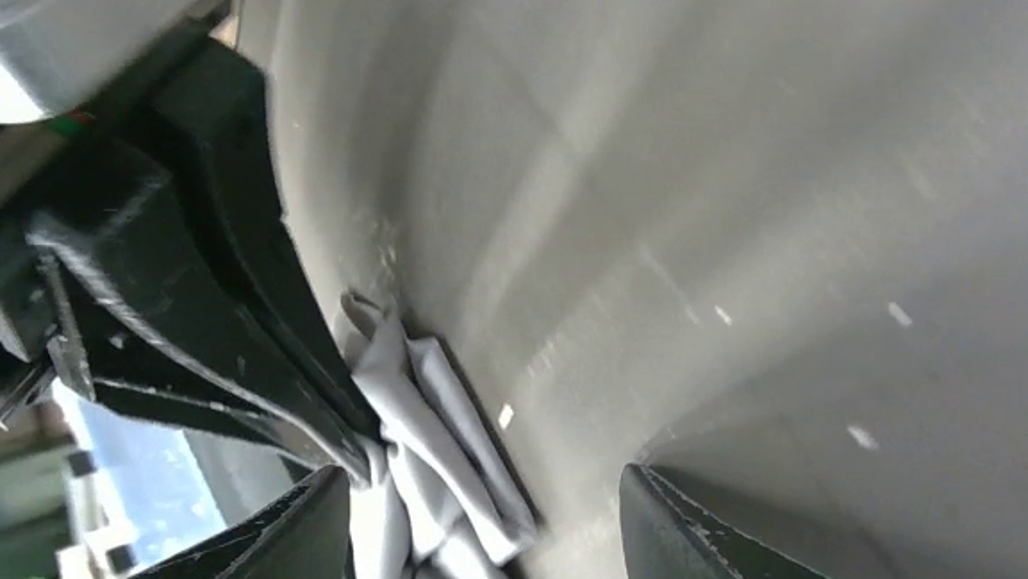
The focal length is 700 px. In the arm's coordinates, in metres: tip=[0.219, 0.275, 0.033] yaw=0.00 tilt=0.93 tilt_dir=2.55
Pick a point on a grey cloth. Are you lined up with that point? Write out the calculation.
Grey cloth: pixel (441, 515)
Spot straight below the gripper: (568, 444)
Error right in the image ≈ -0.031 m
Error up in the image ≈ -0.029 m
Image right, in the arm's axes = (cos(yaw), sin(yaw)) = (cos(0.00), sin(0.00)) = (1.000, 0.000)
Image up, in the arm's axes = (-sin(yaw), cos(yaw)) = (0.000, 1.000)
Move = error right × image right + error up × image up = -0.031 × (1.000, 0.000) + (-0.029) × (0.000, 1.000) = (-0.031, -0.029) m
New position = tip + move = (0.219, 0.275) + (-0.031, -0.029) = (0.188, 0.246) m
Length of the move = √((-0.031)² + (-0.029)²) = 0.042 m
Lined up (within 0.02 m)? 0.042 ≥ 0.02, so no
